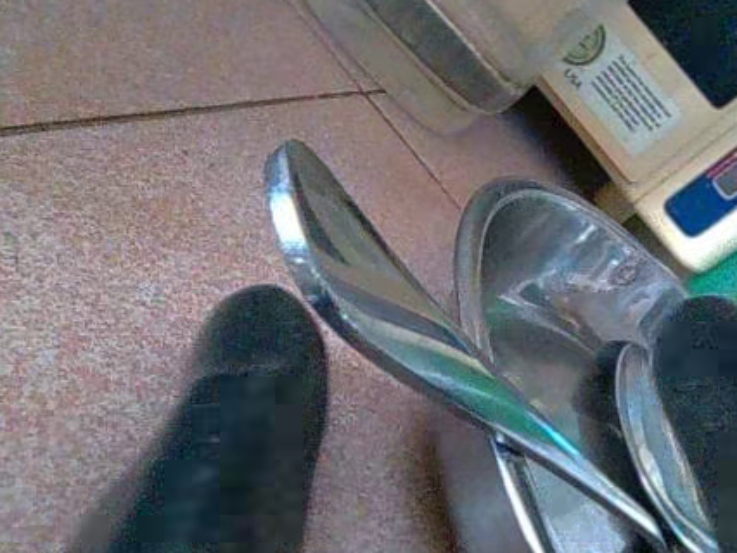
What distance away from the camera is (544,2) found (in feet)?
0.82

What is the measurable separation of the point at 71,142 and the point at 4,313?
0.04 m

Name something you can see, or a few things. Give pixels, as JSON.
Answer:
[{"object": "spoon handle", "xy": [364, 296]}]

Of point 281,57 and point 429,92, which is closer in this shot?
point 281,57

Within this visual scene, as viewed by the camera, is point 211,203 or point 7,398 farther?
point 211,203

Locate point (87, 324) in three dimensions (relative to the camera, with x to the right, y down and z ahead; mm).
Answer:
(-41, 7, 106)

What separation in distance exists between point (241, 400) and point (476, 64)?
18.0 centimetres

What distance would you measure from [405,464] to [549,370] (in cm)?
6.7

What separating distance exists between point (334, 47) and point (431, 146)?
0.139 ft

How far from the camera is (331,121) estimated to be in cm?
19.1

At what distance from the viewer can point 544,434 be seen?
8.7 cm

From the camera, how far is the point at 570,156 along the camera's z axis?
11.25 inches

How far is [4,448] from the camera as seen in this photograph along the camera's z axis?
89mm

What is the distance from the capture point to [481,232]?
0.455 feet

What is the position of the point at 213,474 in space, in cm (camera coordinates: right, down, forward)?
(-1.4, 1.8, 6.6)

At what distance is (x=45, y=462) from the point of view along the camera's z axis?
0.297ft

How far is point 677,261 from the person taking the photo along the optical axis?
10.44 inches

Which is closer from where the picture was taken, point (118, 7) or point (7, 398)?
point (7, 398)
